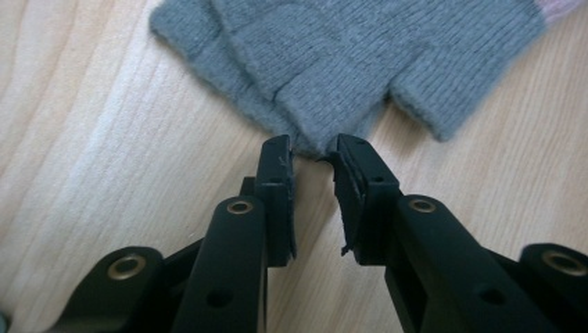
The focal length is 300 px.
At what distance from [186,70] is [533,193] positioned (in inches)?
5.82

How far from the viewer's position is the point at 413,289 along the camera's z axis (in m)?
0.07

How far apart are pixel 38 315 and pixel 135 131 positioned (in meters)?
0.07

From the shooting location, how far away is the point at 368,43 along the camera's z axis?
113 mm

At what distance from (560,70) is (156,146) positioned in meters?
0.17

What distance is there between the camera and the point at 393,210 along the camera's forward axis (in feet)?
0.25

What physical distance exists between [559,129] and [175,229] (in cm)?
16.3

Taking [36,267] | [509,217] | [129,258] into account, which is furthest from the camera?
[509,217]

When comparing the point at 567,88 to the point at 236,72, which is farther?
the point at 567,88

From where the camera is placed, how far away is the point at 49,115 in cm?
10.5

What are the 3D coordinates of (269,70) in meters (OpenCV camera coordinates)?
(-0.008, -0.034, 0.107)

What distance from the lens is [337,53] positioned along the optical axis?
0.365 ft

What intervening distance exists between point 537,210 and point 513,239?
0.055 feet

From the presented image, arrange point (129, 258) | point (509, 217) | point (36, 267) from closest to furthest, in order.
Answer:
point (129, 258) < point (36, 267) < point (509, 217)

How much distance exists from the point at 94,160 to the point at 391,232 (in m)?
0.10

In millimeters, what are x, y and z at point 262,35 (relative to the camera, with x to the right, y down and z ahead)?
(-11, -48, 109)

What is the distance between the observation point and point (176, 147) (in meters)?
0.11

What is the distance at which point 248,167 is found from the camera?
0.11 metres

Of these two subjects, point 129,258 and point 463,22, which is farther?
point 463,22

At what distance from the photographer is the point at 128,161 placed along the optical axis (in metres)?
0.11

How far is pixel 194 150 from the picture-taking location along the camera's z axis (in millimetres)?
109

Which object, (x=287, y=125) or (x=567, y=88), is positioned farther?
(x=567, y=88)

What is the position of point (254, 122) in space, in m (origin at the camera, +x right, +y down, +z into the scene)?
(-0.014, -0.016, 0.113)
